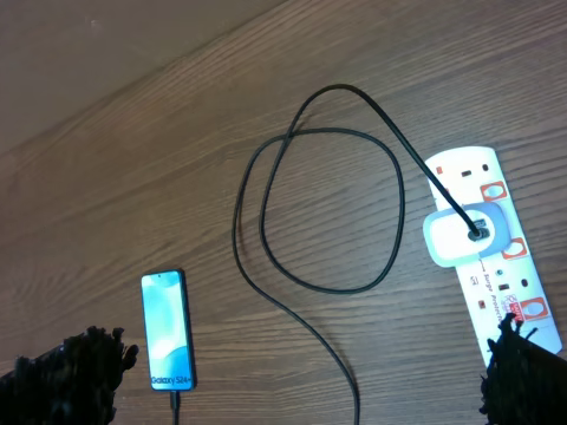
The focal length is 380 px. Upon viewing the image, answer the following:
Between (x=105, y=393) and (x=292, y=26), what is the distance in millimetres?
485

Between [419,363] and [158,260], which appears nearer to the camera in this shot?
[419,363]

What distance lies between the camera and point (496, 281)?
13.20 inches

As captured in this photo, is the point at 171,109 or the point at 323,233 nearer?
the point at 323,233

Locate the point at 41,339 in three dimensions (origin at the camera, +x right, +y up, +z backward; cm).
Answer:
(-40.6, -21.5, -67.1)

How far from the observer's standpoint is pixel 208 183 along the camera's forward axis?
529mm

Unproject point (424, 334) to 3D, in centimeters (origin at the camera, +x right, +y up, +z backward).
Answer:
(14.6, -12.6, -38.7)

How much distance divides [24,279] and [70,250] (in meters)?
0.131

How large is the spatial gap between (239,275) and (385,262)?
7.47 inches

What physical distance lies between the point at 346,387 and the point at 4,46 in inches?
23.06

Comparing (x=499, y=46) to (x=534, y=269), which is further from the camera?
(x=499, y=46)

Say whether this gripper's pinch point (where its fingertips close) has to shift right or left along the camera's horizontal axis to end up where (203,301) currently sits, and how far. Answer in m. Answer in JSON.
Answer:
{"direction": "left", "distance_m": 0.111}

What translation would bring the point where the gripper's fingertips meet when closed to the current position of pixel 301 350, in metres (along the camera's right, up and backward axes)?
(0.016, -0.127, -0.354)

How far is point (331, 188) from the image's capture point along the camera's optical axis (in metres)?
0.445

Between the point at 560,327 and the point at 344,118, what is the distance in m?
0.302

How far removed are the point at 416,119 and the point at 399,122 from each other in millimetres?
18

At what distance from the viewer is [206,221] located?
52.6 centimetres

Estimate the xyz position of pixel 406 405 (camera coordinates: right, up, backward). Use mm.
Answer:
(129, -201, -390)

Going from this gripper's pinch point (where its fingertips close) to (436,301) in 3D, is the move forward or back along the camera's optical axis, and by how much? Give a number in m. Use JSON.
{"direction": "forward", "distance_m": 0.288}

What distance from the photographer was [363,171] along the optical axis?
42.9 cm

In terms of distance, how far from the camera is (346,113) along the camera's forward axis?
44.2cm

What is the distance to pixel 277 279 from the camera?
470 millimetres

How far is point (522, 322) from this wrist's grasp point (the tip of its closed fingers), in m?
0.314

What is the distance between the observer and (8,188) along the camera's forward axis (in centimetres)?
74.7

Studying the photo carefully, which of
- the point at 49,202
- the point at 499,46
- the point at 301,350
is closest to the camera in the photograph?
the point at 499,46

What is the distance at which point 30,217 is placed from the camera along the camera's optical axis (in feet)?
2.330

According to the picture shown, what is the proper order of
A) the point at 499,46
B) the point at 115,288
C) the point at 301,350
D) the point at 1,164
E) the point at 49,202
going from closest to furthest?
the point at 499,46 → the point at 301,350 → the point at 115,288 → the point at 49,202 → the point at 1,164
